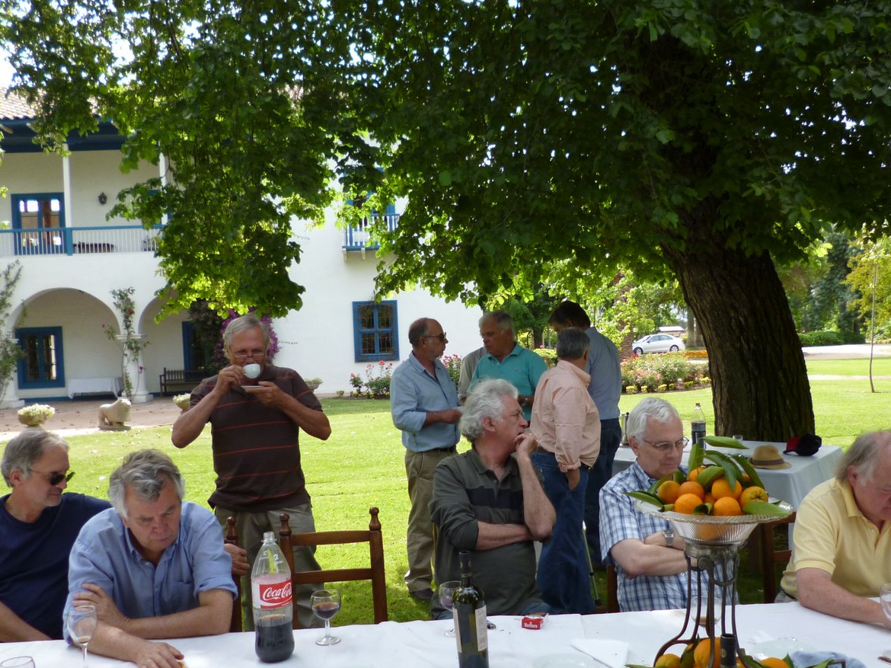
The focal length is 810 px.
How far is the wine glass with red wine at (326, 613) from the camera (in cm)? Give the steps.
Edges: (325, 589), (325, 646)
Physical span ≈ 19.6 cm
Span in pixels = 646 − 589 = 57 px
Depth = focal length × physical span ÷ span in pixels = 810 × 19.6 ÷ 57 = 278.5 cm
